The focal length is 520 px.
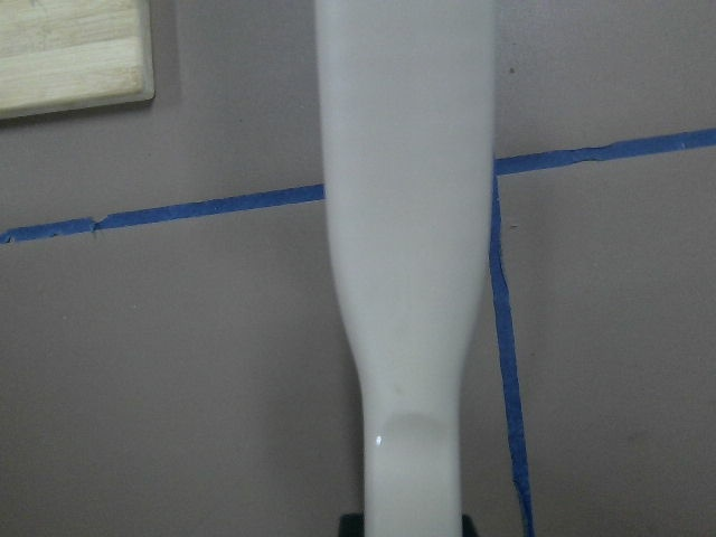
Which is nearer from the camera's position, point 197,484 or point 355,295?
point 355,295

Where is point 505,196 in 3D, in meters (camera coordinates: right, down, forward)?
(0.090, -0.044, 0.320)

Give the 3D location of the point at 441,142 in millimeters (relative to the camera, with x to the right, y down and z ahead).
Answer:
(19, -28, 117)

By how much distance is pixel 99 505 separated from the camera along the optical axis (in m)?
0.365

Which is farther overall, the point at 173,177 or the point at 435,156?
the point at 173,177

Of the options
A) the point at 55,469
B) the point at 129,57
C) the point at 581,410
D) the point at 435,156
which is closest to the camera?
the point at 435,156

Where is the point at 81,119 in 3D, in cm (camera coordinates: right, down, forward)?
(-19.4, -10.3, 36.0)

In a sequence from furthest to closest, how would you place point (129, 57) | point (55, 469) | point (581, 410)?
1. point (55, 469)
2. point (129, 57)
3. point (581, 410)

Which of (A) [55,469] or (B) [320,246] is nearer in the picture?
(B) [320,246]

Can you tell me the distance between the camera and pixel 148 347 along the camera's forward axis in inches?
14.05

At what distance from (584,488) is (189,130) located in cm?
34.1

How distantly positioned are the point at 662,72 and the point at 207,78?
28.4cm

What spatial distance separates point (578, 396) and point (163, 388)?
0.271 metres

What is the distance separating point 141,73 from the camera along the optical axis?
33.9cm

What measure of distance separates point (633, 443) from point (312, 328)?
209 millimetres

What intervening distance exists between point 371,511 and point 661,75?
0.307 meters

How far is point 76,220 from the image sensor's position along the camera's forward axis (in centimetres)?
36.2

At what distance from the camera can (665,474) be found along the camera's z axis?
310 mm

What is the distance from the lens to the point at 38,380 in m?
0.370

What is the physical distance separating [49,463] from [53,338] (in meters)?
0.091

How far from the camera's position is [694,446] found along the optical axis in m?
0.307

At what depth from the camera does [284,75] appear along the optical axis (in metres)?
0.338

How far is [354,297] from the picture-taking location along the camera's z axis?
0.122 m
